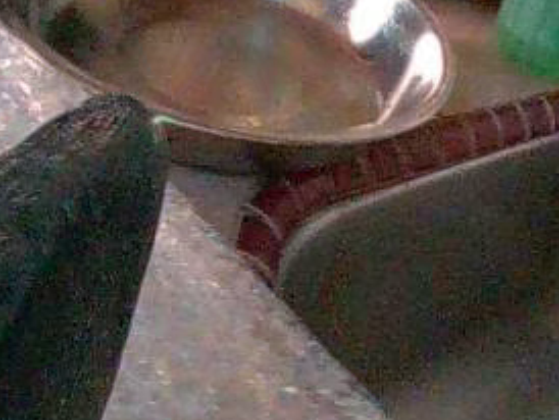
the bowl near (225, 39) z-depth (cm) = 33
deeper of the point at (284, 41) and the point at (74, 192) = point at (284, 41)
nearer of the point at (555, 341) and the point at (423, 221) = point at (423, 221)
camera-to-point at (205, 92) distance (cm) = 30
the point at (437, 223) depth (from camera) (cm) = 33
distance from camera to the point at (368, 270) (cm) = 31
